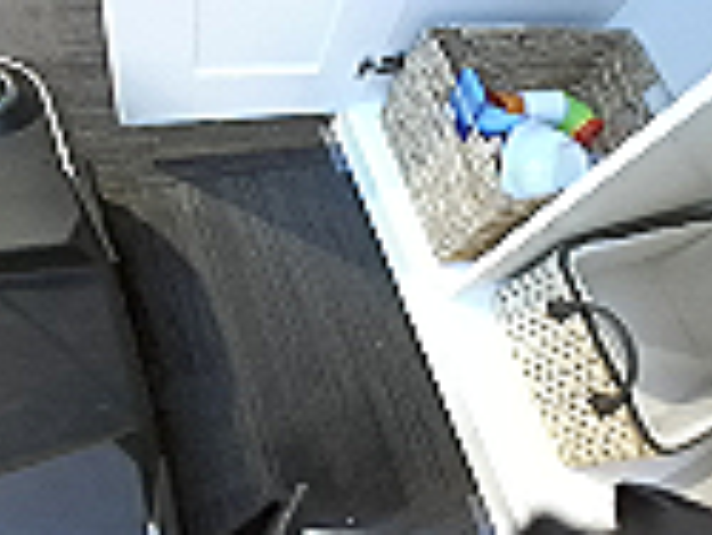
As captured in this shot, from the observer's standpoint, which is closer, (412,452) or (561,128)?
(412,452)

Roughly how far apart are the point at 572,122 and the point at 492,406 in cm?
52.7

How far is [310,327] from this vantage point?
31.40 inches

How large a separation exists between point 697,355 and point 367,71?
735mm

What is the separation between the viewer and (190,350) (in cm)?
73.3

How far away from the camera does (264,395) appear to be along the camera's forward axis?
737 millimetres

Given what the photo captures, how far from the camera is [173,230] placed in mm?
793

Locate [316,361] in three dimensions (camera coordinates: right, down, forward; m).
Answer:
(-0.061, 0.147, 0.779)

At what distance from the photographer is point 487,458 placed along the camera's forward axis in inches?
29.35

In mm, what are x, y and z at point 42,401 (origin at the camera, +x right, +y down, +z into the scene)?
(-280, 120, 460)

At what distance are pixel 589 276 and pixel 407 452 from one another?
0.405 m

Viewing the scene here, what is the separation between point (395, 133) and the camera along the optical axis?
0.835 metres

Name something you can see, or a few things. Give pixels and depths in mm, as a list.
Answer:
- woven wicker basket (447, 139): 717 mm
- pale blue bottle (543, 150): 786 mm

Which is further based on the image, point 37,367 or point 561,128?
point 561,128

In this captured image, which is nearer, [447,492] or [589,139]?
[447,492]

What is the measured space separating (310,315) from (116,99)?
41.8cm

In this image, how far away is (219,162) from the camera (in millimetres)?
864

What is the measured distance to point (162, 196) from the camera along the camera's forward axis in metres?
0.809
